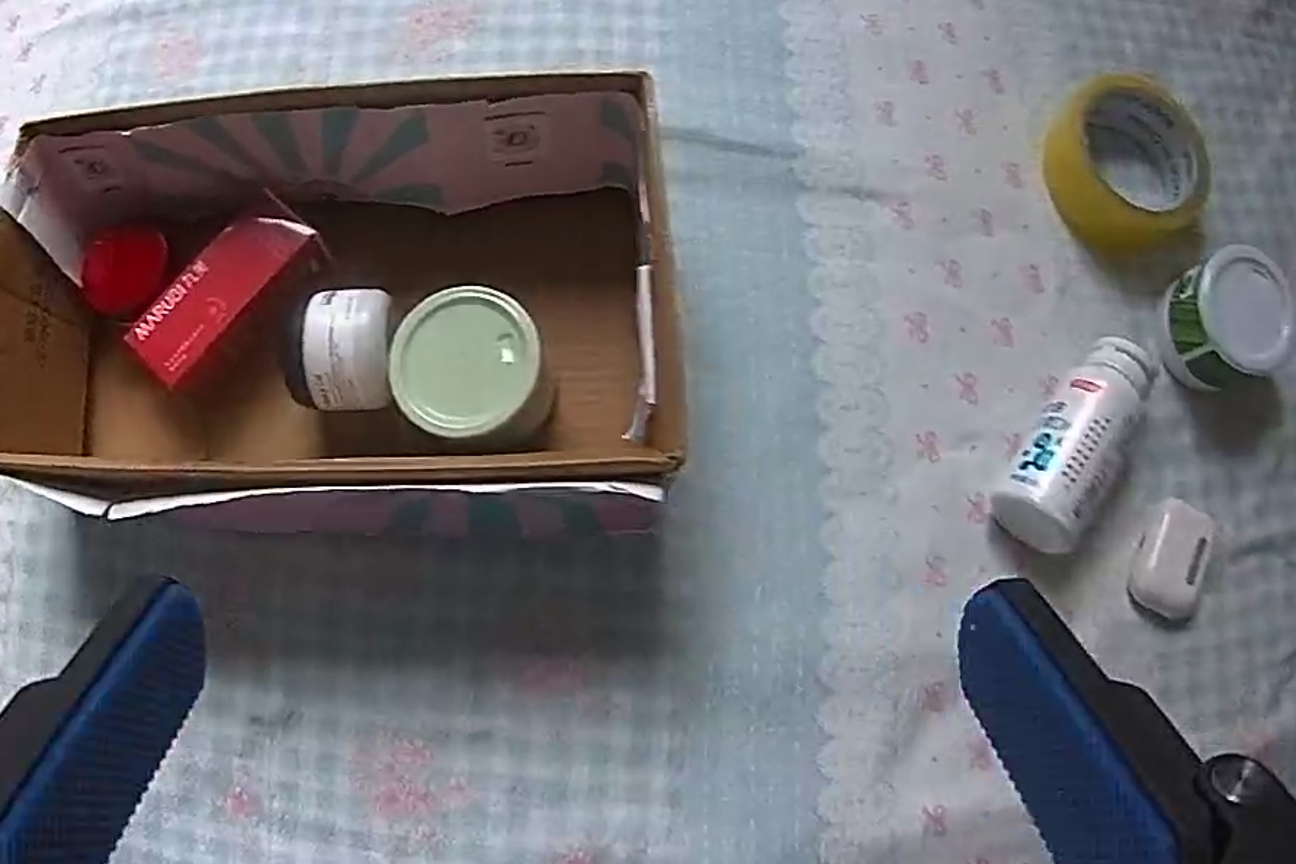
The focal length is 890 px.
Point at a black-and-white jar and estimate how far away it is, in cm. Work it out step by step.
Position in the image: (340, 343)
Endpoints: (334, 289), (334, 411)
Size in the image = 411 − 289 = 122 px
Real size ≈ 5.4 cm
Distance = focal length × real size / size in the image = 890 × 5.4 / 122 = 39.4 cm
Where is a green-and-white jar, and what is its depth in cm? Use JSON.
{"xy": [1228, 317], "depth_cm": 36.0}
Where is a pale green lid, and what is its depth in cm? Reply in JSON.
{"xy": [467, 359], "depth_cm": 38.6}
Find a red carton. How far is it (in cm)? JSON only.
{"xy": [218, 307], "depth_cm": 40.0}
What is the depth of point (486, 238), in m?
0.445
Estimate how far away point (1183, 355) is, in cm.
38.8
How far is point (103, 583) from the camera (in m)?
0.398
